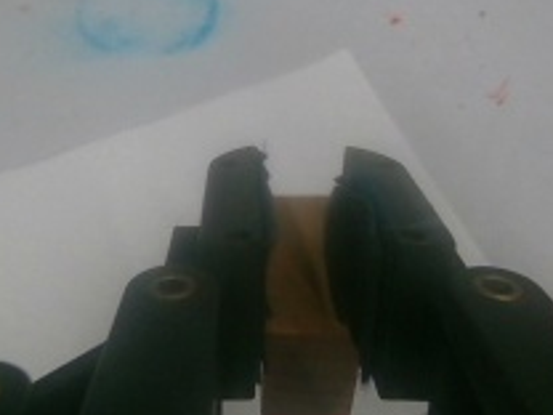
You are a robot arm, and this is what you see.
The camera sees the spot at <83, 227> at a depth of 15.8 centimeters.
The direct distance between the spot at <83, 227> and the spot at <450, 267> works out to 11.1 centimeters.
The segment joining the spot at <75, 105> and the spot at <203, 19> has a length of 5.3 centimeters.
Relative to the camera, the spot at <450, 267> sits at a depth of 7.9 centimeters.
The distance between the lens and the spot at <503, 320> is 6.8 centimeters.
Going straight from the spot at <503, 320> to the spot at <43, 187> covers 13.4 centimeters.
